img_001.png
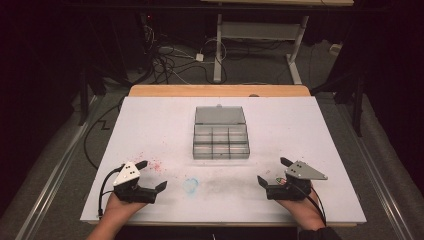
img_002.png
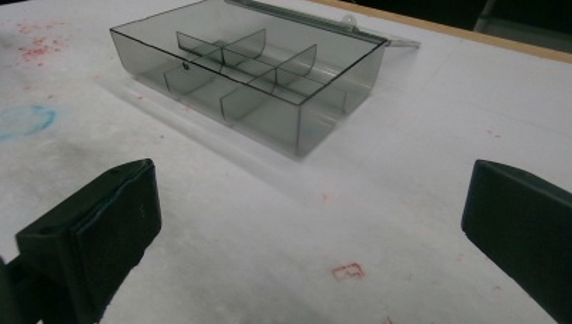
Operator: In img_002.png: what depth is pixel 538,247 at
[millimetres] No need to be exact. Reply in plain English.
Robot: It's roughly 69 mm from the lens.
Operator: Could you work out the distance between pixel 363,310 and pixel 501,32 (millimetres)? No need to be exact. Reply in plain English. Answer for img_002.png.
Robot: roughly 1544 mm
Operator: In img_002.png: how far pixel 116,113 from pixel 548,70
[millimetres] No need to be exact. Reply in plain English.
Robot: They're about 409 mm apart.
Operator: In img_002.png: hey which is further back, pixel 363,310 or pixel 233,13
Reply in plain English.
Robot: It would be pixel 233,13.
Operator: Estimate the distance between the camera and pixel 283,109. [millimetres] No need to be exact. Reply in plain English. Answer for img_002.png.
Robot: Somewhere near 173 mm.
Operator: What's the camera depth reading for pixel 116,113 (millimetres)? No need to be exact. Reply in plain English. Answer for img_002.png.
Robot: Roughly 233 mm.
